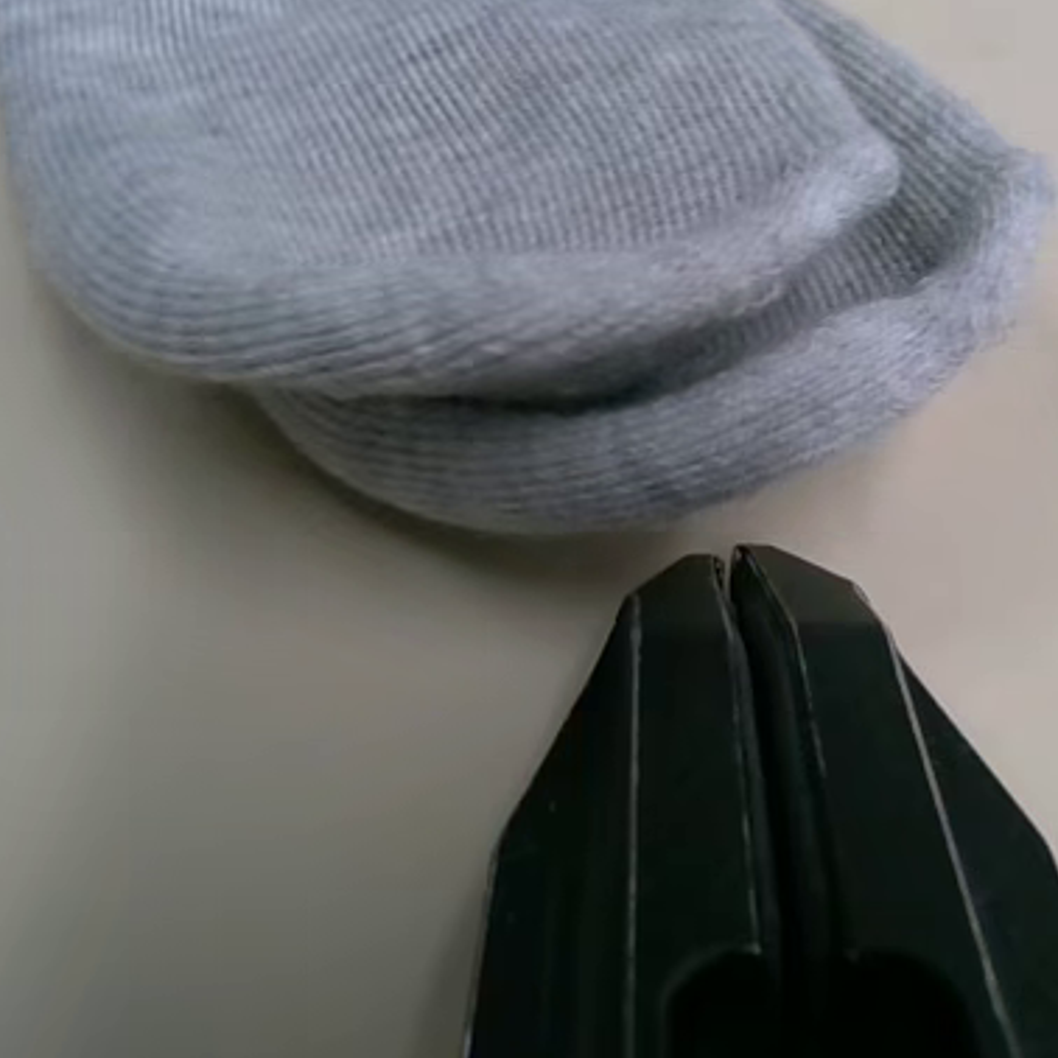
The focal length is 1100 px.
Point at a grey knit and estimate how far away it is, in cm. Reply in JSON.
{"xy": [407, 138], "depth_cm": 10.1}
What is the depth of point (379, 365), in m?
0.078
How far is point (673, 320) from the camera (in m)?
0.079
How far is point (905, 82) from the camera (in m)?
0.100
